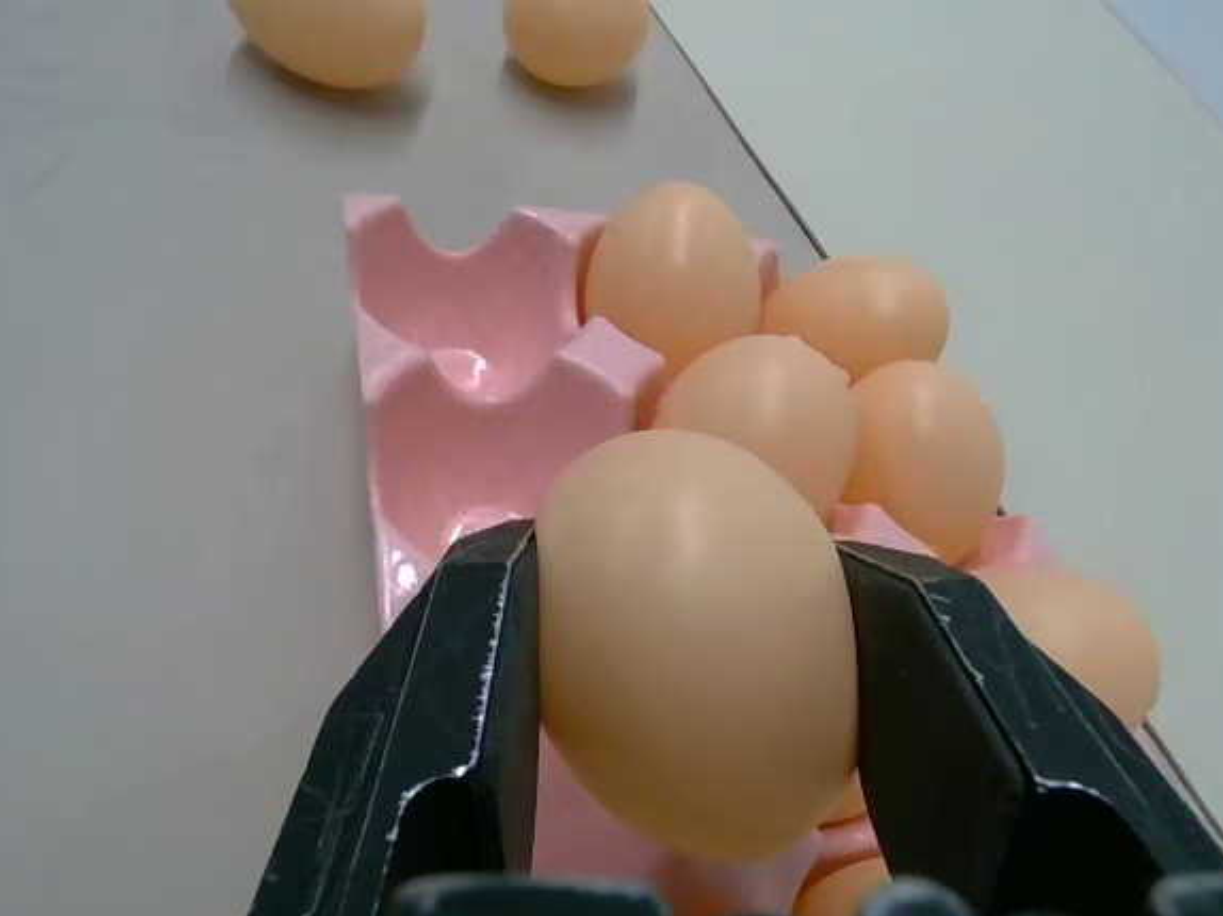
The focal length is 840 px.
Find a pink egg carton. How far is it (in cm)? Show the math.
Pixel: (457, 437)
Opposite edges: (365, 410), (658, 385)
Size in the image = √((658 − 365)² + (410 − 385)²) = 294 px
True size ≈ 5.6 cm
Distance from the camera = focal length × true size / size in the image = 840 × 5.6 / 294 = 16.0 cm
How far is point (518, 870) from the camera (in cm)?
6.9
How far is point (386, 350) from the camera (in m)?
0.157
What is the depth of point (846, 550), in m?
0.094
